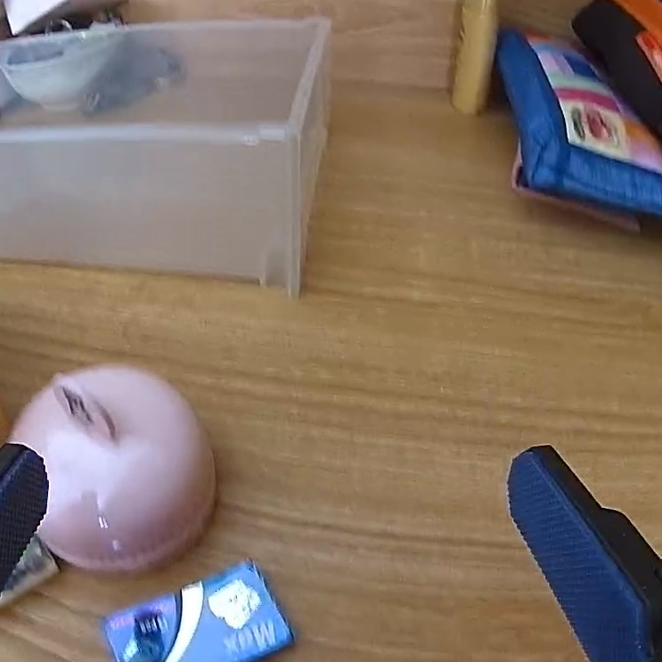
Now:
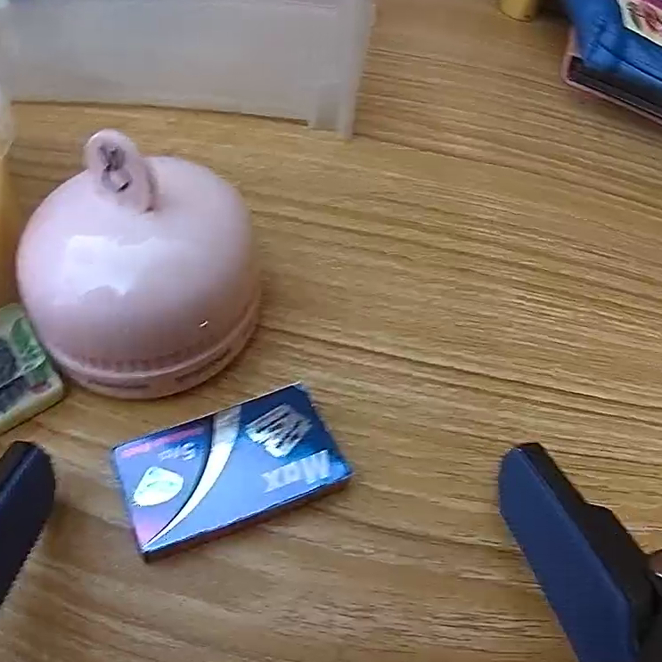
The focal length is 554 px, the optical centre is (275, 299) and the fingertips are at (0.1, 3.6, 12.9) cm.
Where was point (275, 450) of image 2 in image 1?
[232, 622]
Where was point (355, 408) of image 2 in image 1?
[300, 575]
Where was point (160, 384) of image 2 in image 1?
[136, 568]
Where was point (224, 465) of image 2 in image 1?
[192, 635]
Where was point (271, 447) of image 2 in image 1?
[229, 620]
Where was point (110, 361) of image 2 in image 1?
[94, 555]
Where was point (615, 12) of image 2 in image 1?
[558, 124]
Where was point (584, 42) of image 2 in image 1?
[528, 160]
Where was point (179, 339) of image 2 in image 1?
[149, 536]
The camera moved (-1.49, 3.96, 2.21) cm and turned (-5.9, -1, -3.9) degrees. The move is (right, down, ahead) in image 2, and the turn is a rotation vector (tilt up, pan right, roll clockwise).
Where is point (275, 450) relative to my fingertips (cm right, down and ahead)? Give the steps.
Same point in image 1: (232, 622)
Lens distortion: too large to triangulate
Depth by eye: about 12.0 cm
Right of the camera = (x - centre x) * depth / focal length = (275 - 275) * 12.0 / 554 = 0.0 cm
Down from the camera = (y - centre y) * depth / focal length = (450 - 299) * 12.0 / 554 = 3.3 cm
From the fingertips = (right, down, depth) - fingertips = (0.0, 3.3, 12.0) - (0.1, 3.6, 12.9) = (-0.1, -0.3, -0.9) cm
Between the fingers? yes
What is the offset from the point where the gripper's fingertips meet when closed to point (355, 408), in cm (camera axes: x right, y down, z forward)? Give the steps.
Same point in image 1: (300, 575)
Lens distortion: too large to triangulate
Depth by eye: about 13.5 cm
Right of the camera = (x - centre x) * depth / focal length = (355 - 275) * 13.5 / 554 = 1.9 cm
Down from the camera = (y - centre y) * depth / focal length = (408 - 299) * 13.5 / 554 = 2.7 cm
From the fingertips = (right, down, depth) - fingertips = (1.9, 2.7, 13.5) - (0.1, 3.6, 12.9) = (1.8, -0.9, 0.6) cm
Between the fingers? maybe
